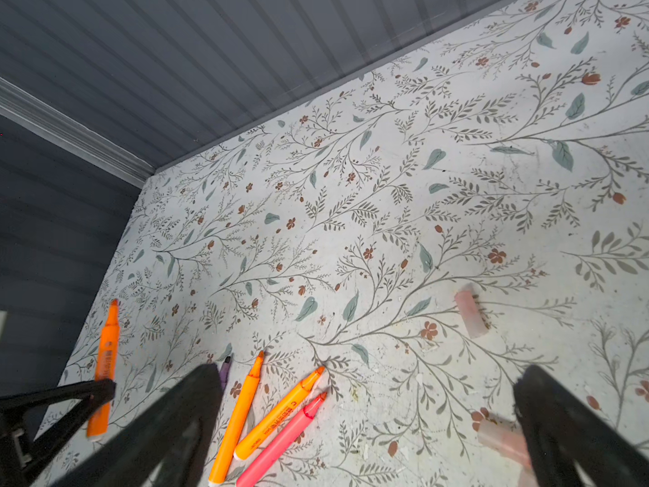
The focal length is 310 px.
- Along the tool's pointing axis, how far past the tip is the pink-red pen (meters)?
- 0.11 m.
- Describe the move, relative to the hand, that would put the fingertips at the pen cap at (507, 442). (Unit: meters)
- Right 0.10 m, then down 0.15 m, then forward 0.06 m.
- Find the gripper displacement, left-right and up-down in the camera view, that aligns it with the pink-red pen. (Unit: meters)
- Left 0.06 m, then down 0.21 m.
